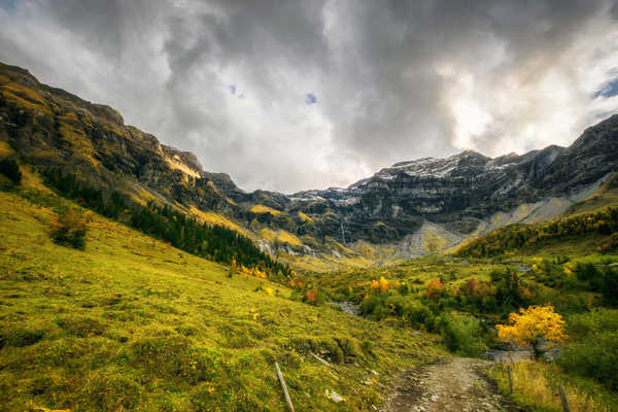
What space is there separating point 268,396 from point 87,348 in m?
6.80

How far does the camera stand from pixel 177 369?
808 cm

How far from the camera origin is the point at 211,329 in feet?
42.8

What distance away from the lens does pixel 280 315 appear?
23.0 meters

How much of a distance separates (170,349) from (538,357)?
129 feet

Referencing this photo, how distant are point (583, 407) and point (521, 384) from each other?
467 centimetres

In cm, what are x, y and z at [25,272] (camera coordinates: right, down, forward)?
(-2143, 502, 1644)

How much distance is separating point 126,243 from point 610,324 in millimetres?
75197

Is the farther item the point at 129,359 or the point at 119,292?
the point at 119,292

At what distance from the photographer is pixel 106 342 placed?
26.9ft

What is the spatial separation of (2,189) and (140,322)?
70.0 metres

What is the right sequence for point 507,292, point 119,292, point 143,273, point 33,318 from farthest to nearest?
point 507,292 → point 143,273 → point 119,292 → point 33,318

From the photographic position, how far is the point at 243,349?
11.7 meters

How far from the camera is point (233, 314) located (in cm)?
1820

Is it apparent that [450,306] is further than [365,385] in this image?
Yes

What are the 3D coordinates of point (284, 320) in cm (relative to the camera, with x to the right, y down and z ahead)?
(-235, 1115, 2112)

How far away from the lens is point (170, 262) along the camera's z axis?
168 ft

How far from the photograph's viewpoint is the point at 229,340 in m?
12.6

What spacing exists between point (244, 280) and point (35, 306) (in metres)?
52.4

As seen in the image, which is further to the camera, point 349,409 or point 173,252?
point 173,252

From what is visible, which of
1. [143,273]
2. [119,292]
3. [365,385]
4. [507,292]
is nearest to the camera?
[365,385]

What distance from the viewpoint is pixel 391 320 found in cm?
4897

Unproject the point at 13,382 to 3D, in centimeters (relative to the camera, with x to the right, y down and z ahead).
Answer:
(-779, 466, 575)
